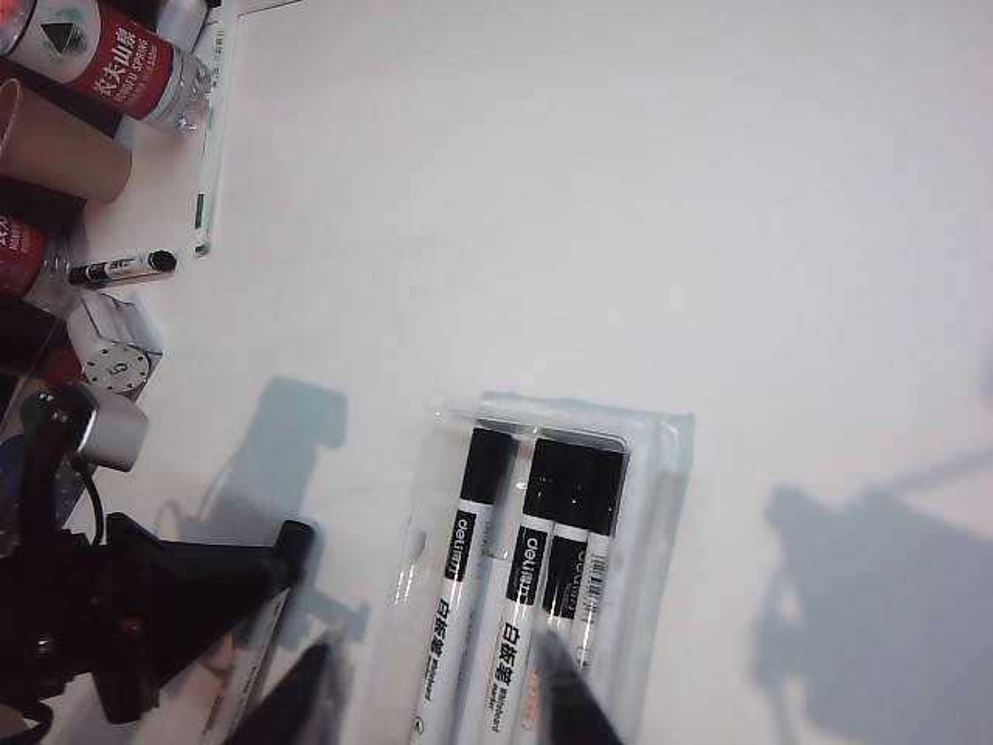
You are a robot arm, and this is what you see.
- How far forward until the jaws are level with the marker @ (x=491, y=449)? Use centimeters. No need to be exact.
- Around 18 centimeters forward.
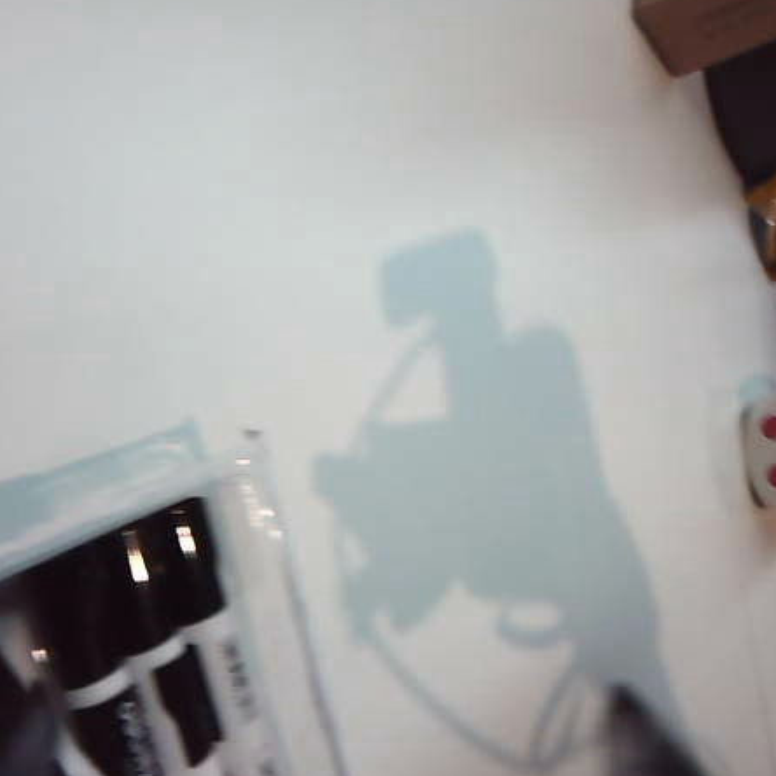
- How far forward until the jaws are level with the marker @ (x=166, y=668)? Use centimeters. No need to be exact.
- Around 7 centimeters forward.
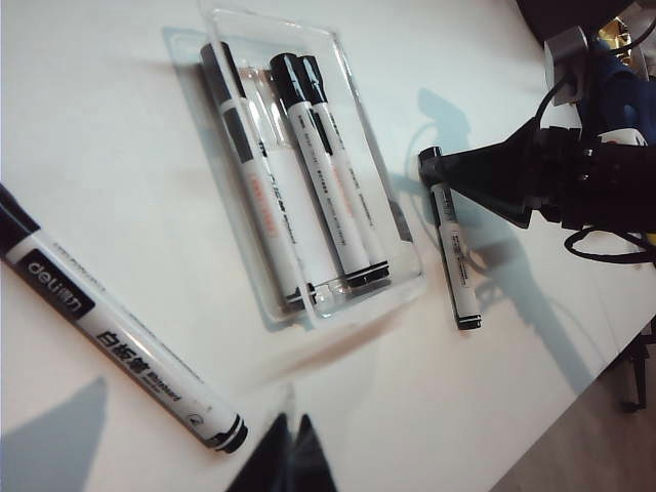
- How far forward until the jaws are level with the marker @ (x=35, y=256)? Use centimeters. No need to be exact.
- Around 7 centimeters forward.
